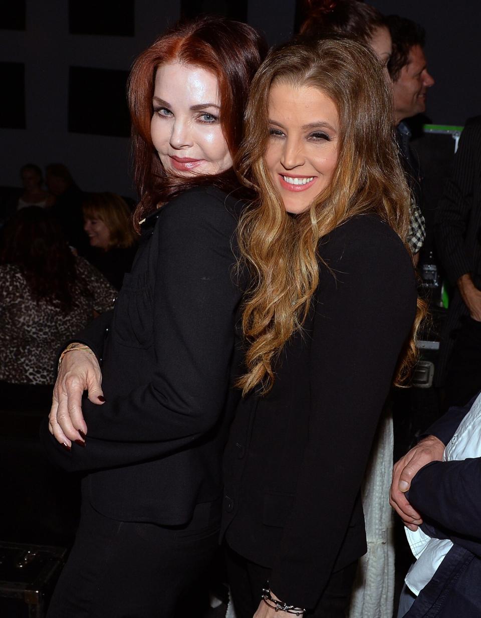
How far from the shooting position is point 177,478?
1.26m

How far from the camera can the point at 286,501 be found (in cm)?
124

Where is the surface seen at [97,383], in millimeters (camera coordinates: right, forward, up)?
(-289, 1342, -151)

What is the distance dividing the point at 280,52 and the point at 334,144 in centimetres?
20

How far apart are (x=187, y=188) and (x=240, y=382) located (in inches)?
15.7

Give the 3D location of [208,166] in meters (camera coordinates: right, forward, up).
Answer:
(-0.07, 1.37, 0.29)

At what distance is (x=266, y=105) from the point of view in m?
1.26

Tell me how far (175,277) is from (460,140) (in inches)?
85.6

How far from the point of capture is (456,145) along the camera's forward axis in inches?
167

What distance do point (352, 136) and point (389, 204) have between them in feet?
0.47

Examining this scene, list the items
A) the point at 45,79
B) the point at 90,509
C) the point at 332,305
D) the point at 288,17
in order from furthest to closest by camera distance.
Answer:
the point at 45,79 > the point at 288,17 > the point at 90,509 > the point at 332,305

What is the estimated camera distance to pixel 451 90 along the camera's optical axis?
5688mm

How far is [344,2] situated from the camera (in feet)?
7.04

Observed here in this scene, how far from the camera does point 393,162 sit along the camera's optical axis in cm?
128

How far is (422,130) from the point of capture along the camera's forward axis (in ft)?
14.3

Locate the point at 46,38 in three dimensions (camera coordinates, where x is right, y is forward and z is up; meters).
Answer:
(-2.18, 7.49, 3.05)

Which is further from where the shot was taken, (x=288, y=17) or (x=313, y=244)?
(x=288, y=17)

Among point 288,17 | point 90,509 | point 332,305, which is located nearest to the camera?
point 332,305

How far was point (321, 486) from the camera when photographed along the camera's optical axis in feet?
3.77

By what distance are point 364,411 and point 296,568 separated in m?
0.30

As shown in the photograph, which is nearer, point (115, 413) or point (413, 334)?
point (115, 413)

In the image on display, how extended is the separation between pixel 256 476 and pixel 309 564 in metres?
0.19
